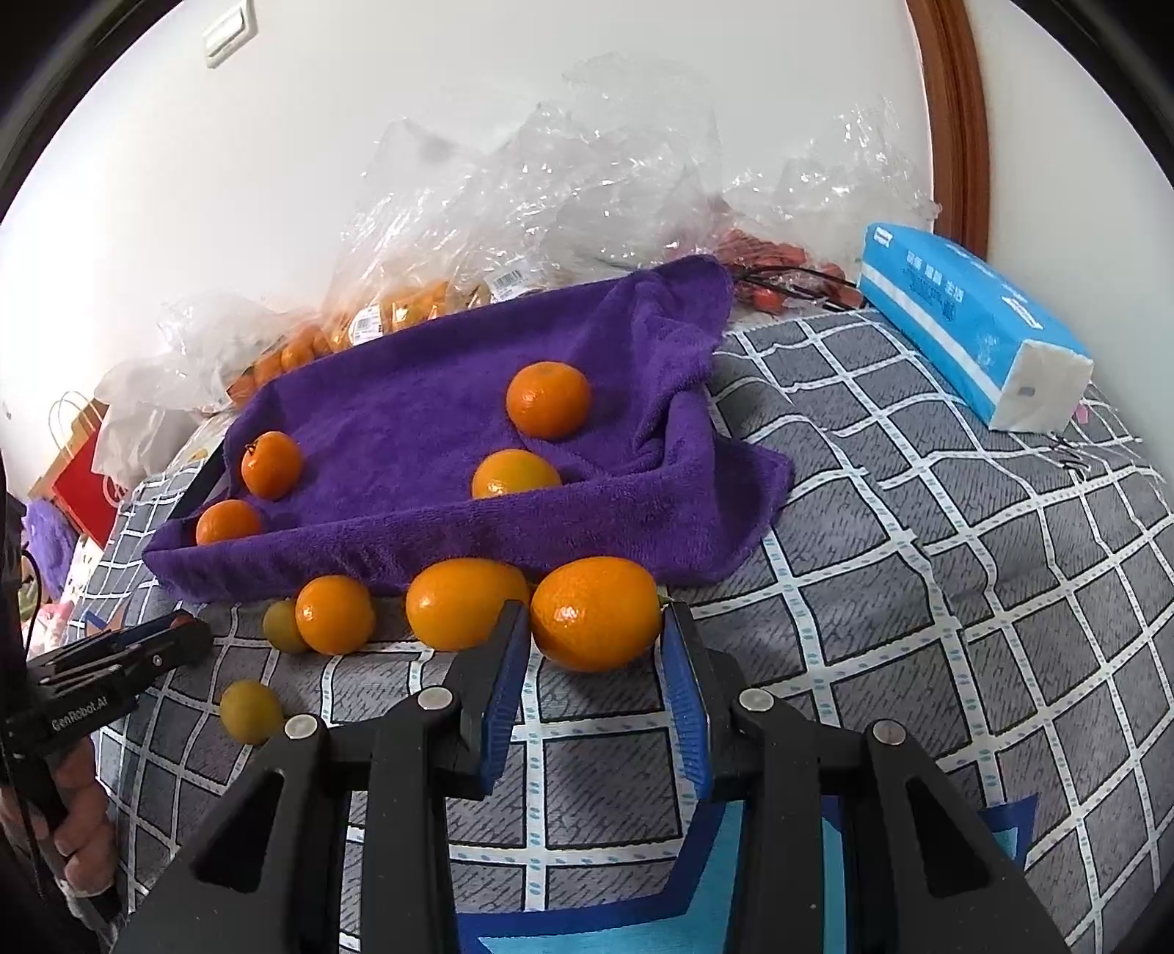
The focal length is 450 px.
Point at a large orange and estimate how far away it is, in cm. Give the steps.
Pixel: (596, 613)
Endpoints: (532, 622), (660, 607)
Size in the image = sqrt((660 - 532)^2 + (622 - 607)^2) = 129 px
Real size: about 3.3 cm
Distance = focal length * real size / size in the image = 450 * 3.3 / 129 = 11.5 cm
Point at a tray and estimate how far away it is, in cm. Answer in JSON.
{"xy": [439, 529], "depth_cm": 14.7}
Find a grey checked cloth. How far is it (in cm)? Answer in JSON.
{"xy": [954, 557], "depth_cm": 12.0}
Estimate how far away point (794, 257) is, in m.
0.295
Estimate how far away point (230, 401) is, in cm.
36.8
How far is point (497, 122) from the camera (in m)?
0.324
